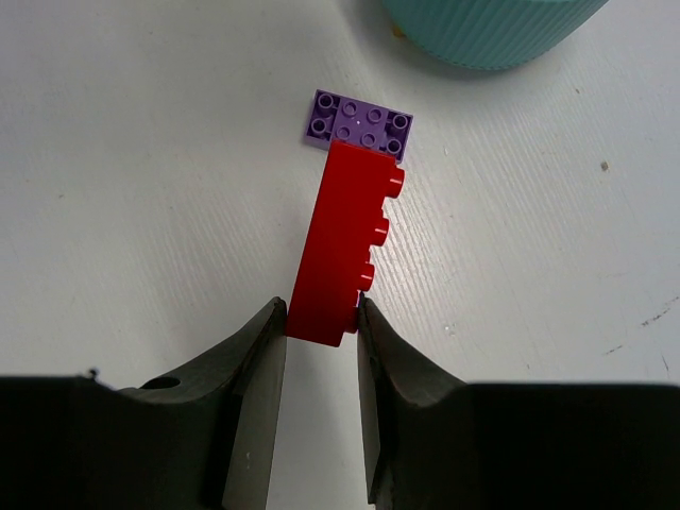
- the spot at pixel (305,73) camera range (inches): 10.9
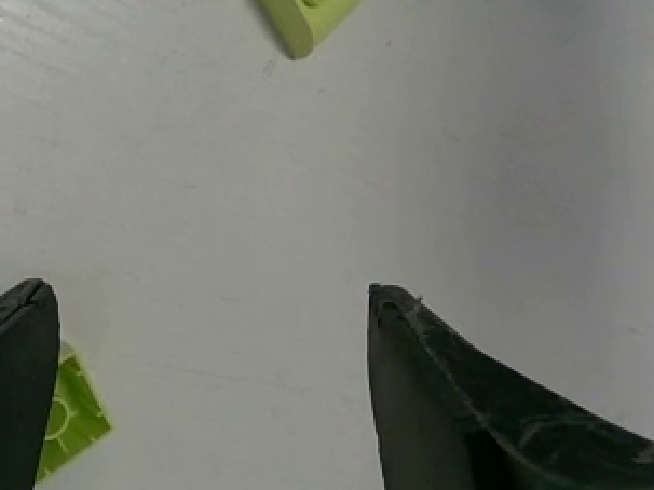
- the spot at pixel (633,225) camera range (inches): 18.6
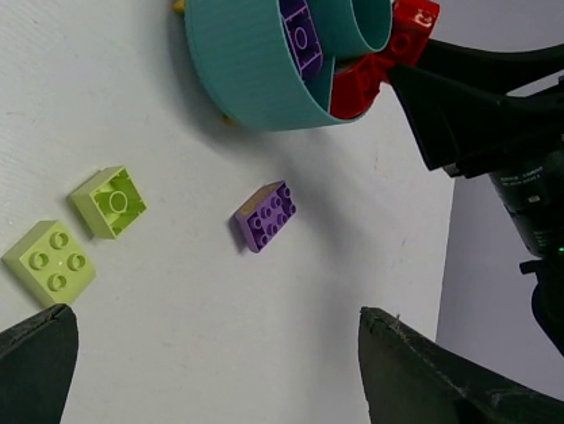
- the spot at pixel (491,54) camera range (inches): 16.4
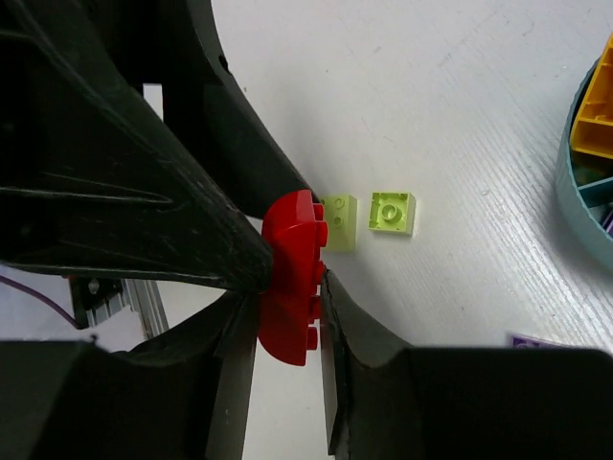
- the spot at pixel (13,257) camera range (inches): 4.4
